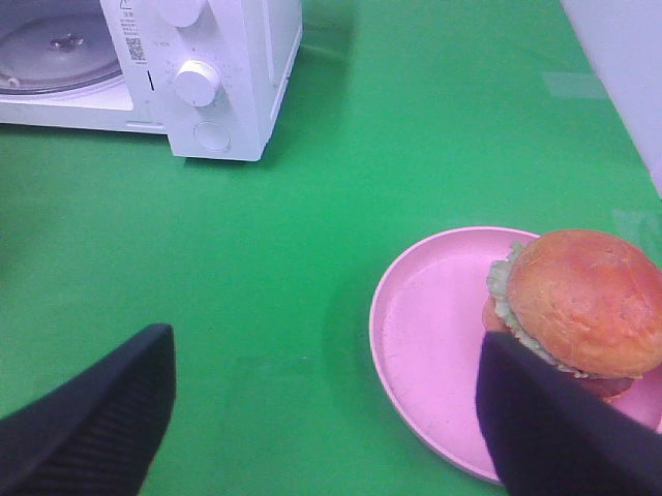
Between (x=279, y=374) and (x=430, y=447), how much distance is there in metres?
0.118

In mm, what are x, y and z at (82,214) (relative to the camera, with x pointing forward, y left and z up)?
(495, 238, 14)

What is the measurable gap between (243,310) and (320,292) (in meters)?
0.065

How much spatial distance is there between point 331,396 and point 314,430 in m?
0.027

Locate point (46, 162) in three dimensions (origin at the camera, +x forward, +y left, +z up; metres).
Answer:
(0.546, 0.299, 0.069)

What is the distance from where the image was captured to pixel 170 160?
549 millimetres

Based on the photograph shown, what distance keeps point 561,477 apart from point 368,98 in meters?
0.575

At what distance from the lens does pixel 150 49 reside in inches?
17.48

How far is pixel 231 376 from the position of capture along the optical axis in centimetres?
38.3

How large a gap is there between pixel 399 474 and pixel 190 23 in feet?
1.197

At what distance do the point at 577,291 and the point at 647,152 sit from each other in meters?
0.354

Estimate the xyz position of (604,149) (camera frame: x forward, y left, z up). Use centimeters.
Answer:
(56.7, -29.5, 8.7)

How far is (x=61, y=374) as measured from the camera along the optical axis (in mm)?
384

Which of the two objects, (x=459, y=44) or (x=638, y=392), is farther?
(x=459, y=44)

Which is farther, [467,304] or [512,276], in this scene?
[467,304]

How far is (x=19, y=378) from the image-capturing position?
1.255ft

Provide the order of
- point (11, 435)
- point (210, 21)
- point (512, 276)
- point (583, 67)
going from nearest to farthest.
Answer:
1. point (11, 435)
2. point (512, 276)
3. point (210, 21)
4. point (583, 67)

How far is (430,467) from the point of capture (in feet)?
1.120

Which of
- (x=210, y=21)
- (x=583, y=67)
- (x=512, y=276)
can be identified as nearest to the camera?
(x=512, y=276)

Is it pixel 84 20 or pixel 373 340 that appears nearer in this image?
pixel 373 340

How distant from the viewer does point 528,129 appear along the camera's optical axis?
58.9cm

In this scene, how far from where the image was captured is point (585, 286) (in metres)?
0.293

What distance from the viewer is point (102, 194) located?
0.514 meters
